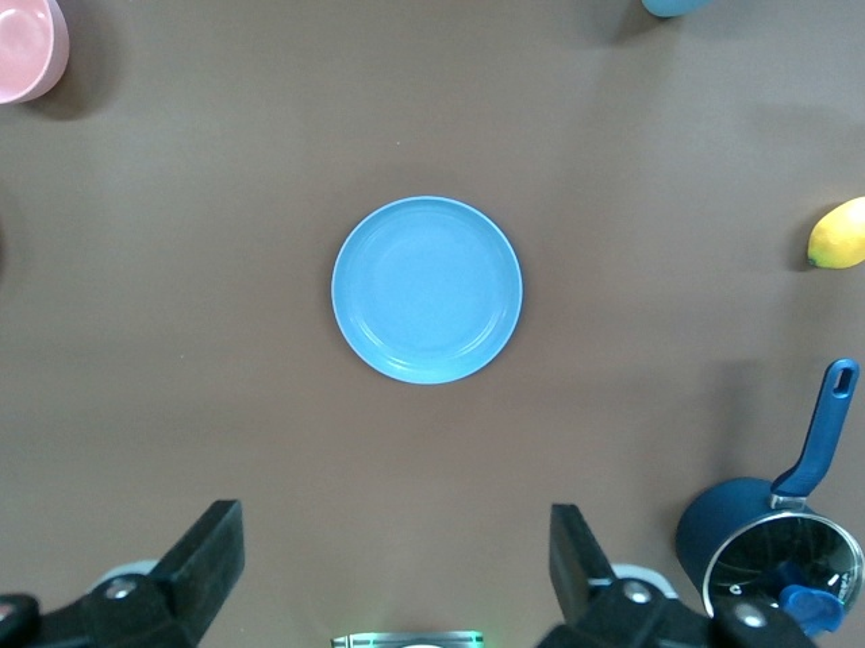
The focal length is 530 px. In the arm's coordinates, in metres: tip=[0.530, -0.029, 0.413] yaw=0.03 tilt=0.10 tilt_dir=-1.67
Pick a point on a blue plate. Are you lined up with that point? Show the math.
Blue plate: pixel (426, 292)
Going straight down, the gripper lands at: (426, 301)
Offset right in the image ≈ -0.001 m
Offset up in the image ≈ 0.011 m
Image right, in the arm's axes = (cos(yaw), sin(yaw)) = (cos(0.03), sin(0.03)) = (1.000, 0.030)
Image up, in the arm's axes = (-sin(yaw), cos(yaw)) = (-0.030, 1.000)
Move = offset right · image right + offset up · image up = -0.001 · (1.000, 0.030) + 0.011 · (-0.030, 1.000) = (-0.001, 0.011) m
New position = tip + move = (0.530, -0.029) + (-0.001, 0.011) = (0.529, -0.018) m
Distance to move = √((-0.001)² + 0.011²) = 0.011 m
Lined up (within 0.02 m)? 0.011 < 0.02, so yes
